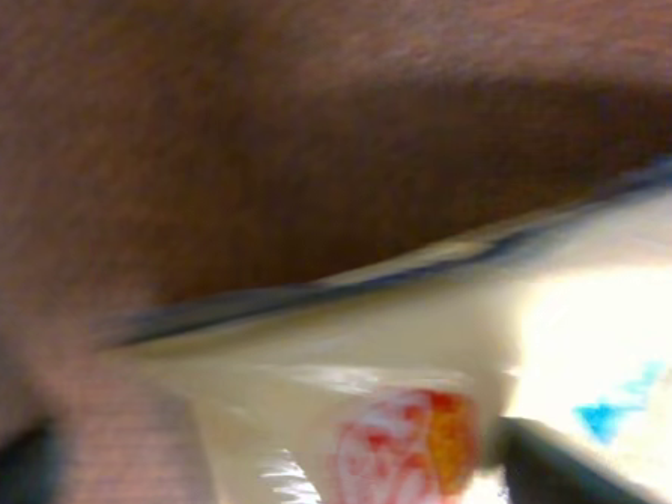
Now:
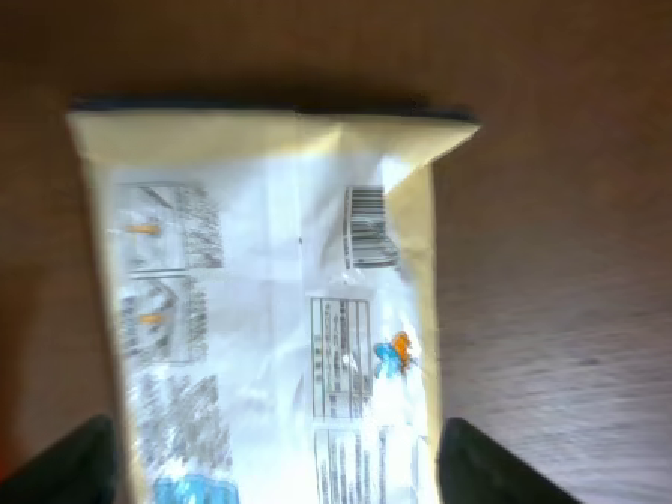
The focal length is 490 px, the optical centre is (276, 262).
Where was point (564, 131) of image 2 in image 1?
out of view
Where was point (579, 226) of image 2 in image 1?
out of view
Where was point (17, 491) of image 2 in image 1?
on the gripper
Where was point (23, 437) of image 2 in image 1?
out of view
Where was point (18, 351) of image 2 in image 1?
out of view
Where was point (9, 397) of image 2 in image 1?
out of view
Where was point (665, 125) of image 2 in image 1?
out of view
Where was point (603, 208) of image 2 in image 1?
out of view
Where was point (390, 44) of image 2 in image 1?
out of view
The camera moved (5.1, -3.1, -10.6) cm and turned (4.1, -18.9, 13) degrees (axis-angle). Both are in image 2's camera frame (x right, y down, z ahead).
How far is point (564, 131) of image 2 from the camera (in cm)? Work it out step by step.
Match in image 1: out of view, so can't triangulate
Estimated depth: about 17.3 cm
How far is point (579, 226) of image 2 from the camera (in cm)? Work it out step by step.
Match in image 1: out of view, so can't triangulate
Estimated depth: about 17.9 cm
